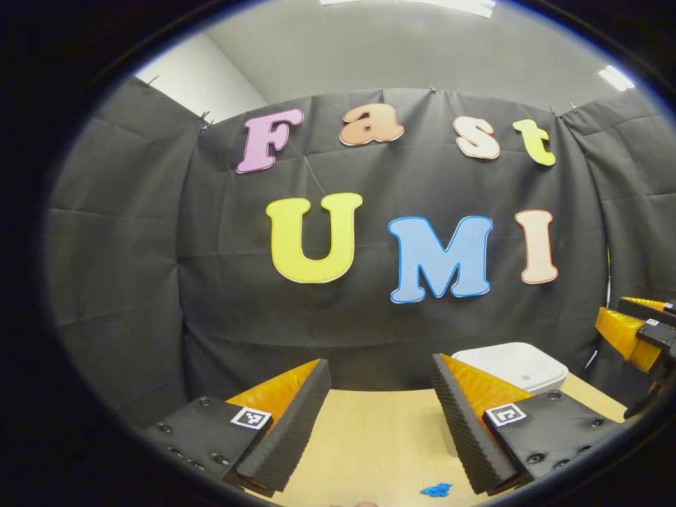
> Do you think the point at (324,265) or the point at (226,149) is closer to the camera?
The point at (324,265)
> How far into the scene is the point at (404,374), counting from the camera? Measure in mm.
About 727 millimeters
> Let me know the depth of the point at (539,325). Measure in mm.
About 626 millimeters
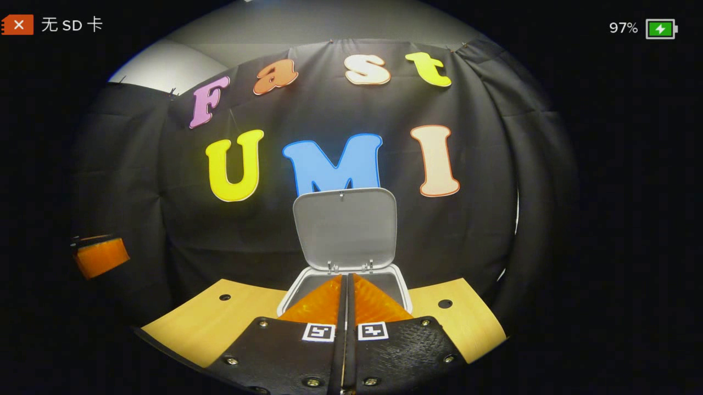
> Do you think the point at (363,215) or the point at (390,100) is closer to the camera?
The point at (363,215)
> How far into the scene is the point at (451,141), counting from the camera? Measure in mm.
About 543 millimeters
> Let me know the depth of the point at (391,179). Measure in mm.
About 571 millimeters
